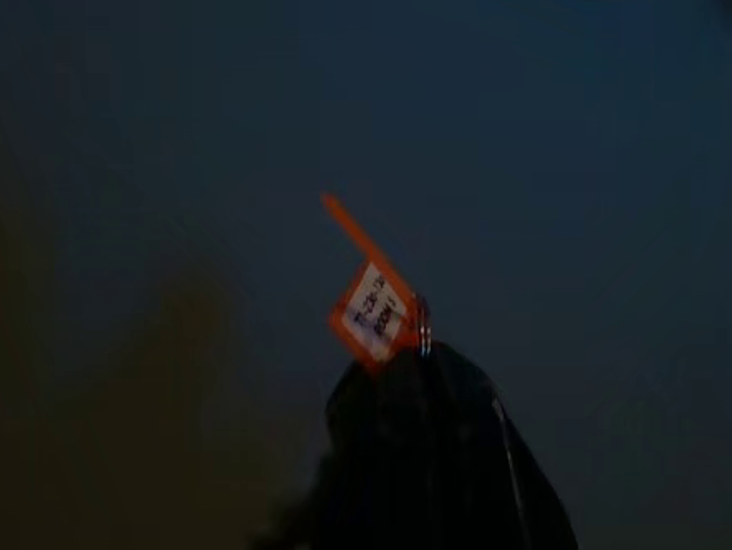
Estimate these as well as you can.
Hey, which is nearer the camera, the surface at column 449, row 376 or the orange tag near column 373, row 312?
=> the surface at column 449, row 376
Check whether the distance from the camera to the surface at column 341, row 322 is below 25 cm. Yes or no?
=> yes
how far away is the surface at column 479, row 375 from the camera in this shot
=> 10.0 cm
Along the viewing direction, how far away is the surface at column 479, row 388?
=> 9.4 cm
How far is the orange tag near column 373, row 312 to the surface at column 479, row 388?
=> 3.6 cm
